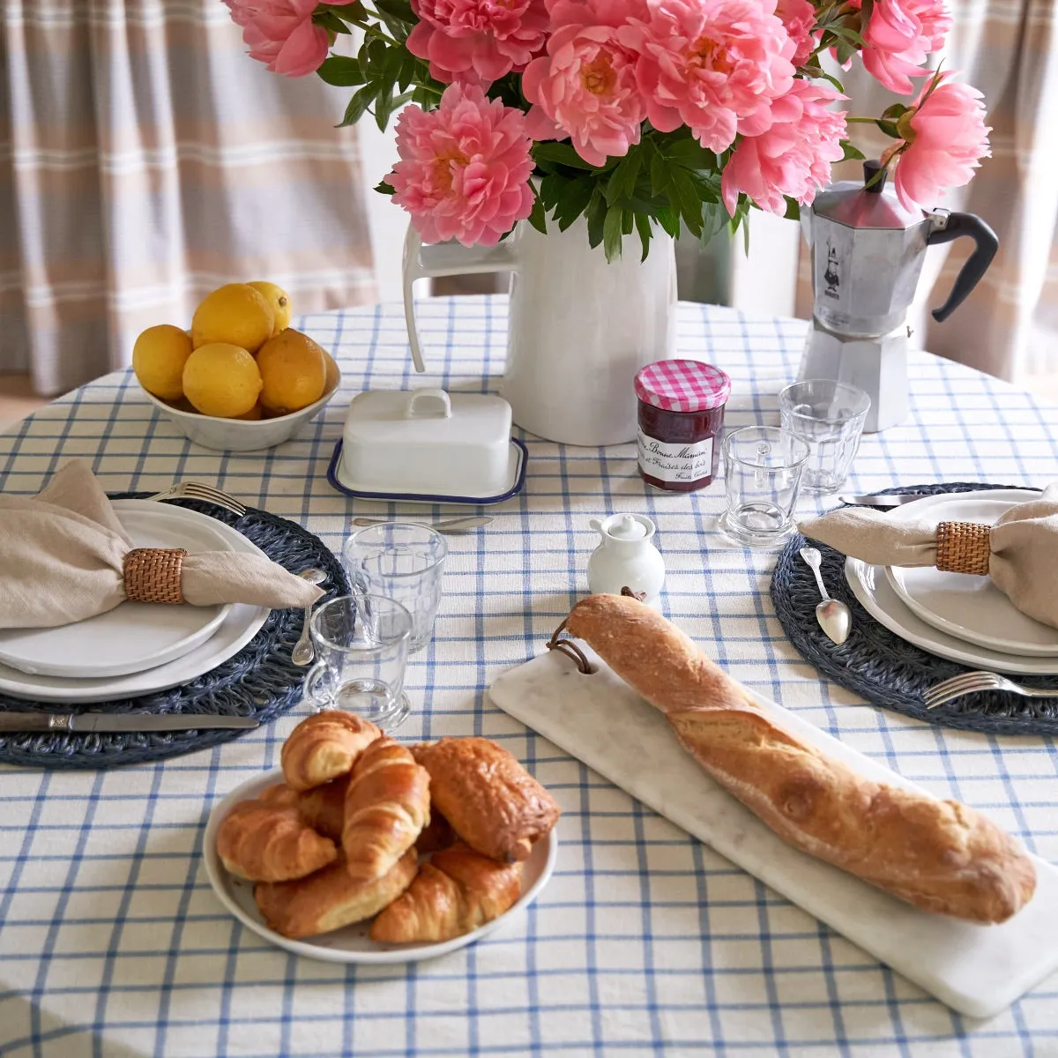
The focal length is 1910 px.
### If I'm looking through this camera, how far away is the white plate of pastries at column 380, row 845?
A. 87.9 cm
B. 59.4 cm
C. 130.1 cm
C

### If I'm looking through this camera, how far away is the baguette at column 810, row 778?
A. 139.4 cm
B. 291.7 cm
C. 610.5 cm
A

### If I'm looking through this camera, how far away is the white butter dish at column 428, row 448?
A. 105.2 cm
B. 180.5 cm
B

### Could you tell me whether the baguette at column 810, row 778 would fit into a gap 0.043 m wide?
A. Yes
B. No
B

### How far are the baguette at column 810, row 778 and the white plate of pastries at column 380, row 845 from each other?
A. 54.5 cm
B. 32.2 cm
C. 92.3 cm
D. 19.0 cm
B

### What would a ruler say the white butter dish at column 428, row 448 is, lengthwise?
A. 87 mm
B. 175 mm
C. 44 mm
B

